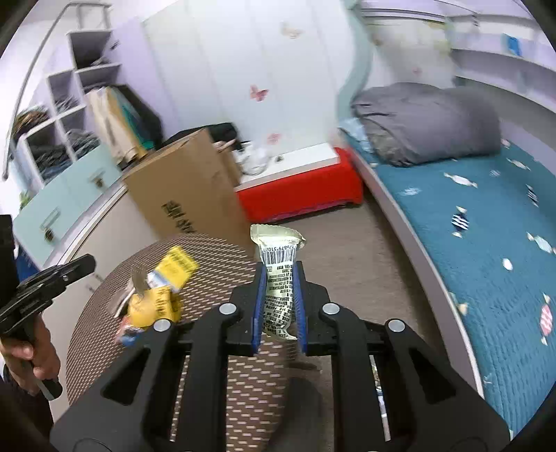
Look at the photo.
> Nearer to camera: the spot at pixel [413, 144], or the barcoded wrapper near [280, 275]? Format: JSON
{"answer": "barcoded wrapper near [280, 275]"}
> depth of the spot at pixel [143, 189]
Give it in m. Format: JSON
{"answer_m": 0.912}
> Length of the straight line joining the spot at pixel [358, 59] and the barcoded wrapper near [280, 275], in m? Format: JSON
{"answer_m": 1.556}
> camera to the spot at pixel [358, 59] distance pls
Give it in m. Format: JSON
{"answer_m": 1.100}
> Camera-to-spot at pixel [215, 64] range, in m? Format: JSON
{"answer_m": 1.148}
